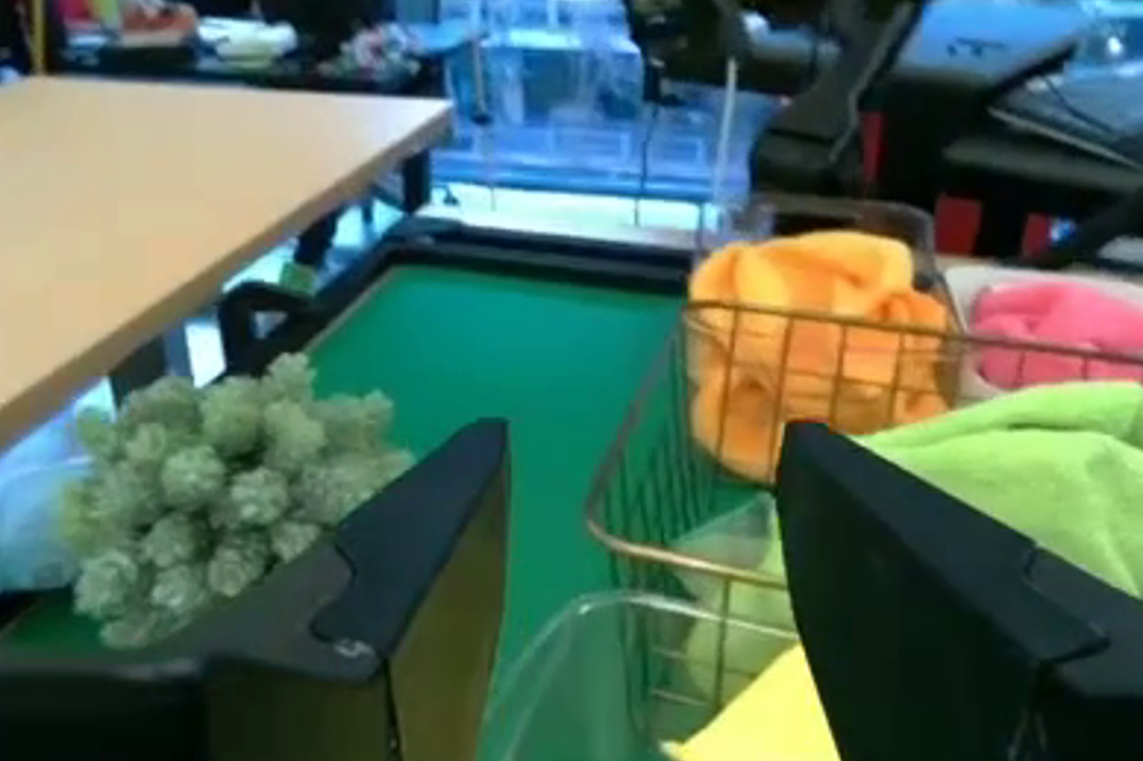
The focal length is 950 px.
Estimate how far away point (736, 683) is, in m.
0.352
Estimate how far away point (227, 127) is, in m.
1.265
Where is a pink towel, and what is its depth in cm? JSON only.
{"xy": [1062, 312], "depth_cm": 56.9}
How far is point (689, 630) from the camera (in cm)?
34.3
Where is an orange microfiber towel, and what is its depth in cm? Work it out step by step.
Location: (780, 365)
Opposite edges: (688, 363), (941, 350)
Size in the image = √((941 - 688)² + (363 - 350)²) = 253 px
Physical size ≈ 14.5 cm
Depth = focal length · physical size / size in the image = 950 · 14.5 / 253 = 54.4 cm
